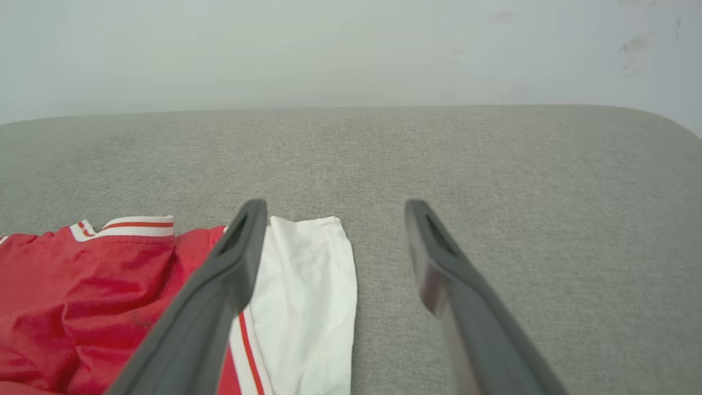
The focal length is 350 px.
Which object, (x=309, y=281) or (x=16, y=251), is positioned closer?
(x=309, y=281)

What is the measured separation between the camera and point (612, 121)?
0.412 m

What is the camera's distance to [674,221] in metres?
0.282

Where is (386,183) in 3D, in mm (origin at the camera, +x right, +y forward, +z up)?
(33, 323, 13)

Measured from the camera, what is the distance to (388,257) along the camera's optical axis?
10.25 inches

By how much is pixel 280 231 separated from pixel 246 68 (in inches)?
18.67

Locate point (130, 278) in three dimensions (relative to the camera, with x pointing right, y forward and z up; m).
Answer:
(-0.150, 0.225, -0.055)

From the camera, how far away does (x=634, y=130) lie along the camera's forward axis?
394mm

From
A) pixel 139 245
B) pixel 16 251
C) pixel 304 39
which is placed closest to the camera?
pixel 139 245

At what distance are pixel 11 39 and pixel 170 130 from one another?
546 mm

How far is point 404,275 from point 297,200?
0.120m

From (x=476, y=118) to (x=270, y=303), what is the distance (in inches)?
12.92

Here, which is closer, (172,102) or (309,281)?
(309,281)

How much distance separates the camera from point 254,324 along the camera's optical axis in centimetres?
22.3

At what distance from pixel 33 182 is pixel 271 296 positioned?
34.9 centimetres

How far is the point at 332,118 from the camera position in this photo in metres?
0.446

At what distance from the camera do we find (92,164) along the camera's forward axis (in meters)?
0.384

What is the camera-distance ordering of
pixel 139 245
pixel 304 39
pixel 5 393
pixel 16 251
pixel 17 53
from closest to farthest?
pixel 5 393, pixel 139 245, pixel 16 251, pixel 304 39, pixel 17 53

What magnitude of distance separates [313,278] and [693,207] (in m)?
0.324

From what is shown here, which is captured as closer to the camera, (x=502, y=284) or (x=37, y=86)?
(x=502, y=284)

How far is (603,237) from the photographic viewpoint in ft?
0.890

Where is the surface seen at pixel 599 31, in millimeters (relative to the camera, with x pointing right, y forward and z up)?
(383, 533, 256)

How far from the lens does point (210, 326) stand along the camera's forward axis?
0.067 metres
